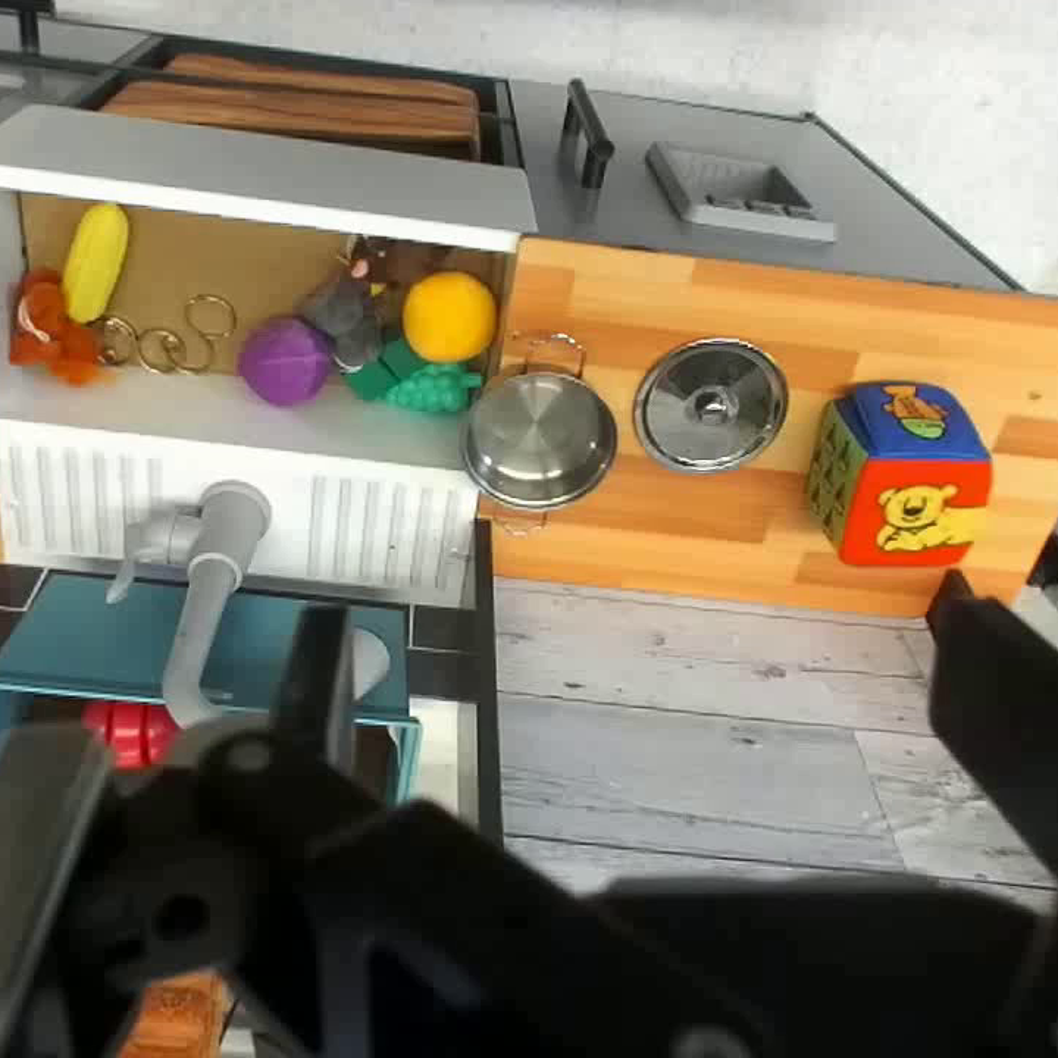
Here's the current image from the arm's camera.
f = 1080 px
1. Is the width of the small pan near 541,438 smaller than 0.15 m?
yes
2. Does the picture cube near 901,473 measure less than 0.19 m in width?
yes
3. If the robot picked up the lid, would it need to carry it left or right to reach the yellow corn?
left
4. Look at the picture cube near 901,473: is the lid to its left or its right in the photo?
left
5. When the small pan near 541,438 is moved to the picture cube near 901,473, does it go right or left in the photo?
right
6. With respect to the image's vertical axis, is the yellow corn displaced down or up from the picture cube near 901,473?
up
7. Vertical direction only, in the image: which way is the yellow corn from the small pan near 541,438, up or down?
up
